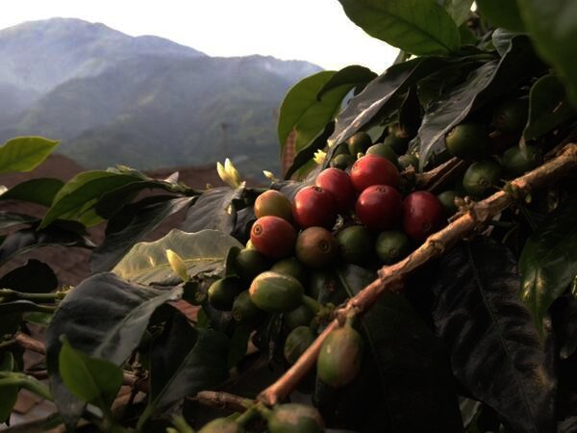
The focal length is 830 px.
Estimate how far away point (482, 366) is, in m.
0.267
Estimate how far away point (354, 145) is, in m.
0.352
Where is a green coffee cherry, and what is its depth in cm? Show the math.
Position in the image: (340, 356)
Edges: (330, 385), (351, 326)
Apparent size = √((351 − 330)² + (385 − 326)²) = 63 px
Actual size ≈ 1.6 cm
Depth = focal length × actual size / apparent size = 830 × 1.6 / 63 = 21.1 cm
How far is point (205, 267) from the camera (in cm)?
28.6
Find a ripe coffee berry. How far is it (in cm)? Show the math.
Position in the image: (379, 207)
Edges: (357, 216), (401, 198)
Apparent size = √((401 − 357)² + (216 − 198)²) = 48 px
Actual size ≈ 1.6 cm
Depth = focal length × actual size / apparent size = 830 × 1.6 / 48 = 27.7 cm
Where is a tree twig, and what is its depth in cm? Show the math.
Position in the image: (222, 400)
Edges: (190, 397), (252, 404)
Apparent size = √((252 − 190)² + (404 − 397)²) = 62 px
Actual size ≈ 2.0 cm
Depth = focal length × actual size / apparent size = 830 × 2.0 / 62 = 26.8 cm
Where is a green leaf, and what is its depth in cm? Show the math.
Position in the image: (99, 328)
Edges: (51, 388), (136, 284)
Apparent size = √((136 − 51)² + (388 − 284)²) = 134 px
Actual size ≈ 3.9 cm
Depth = focal length × actual size / apparent size = 830 × 3.9 / 134 = 24.2 cm
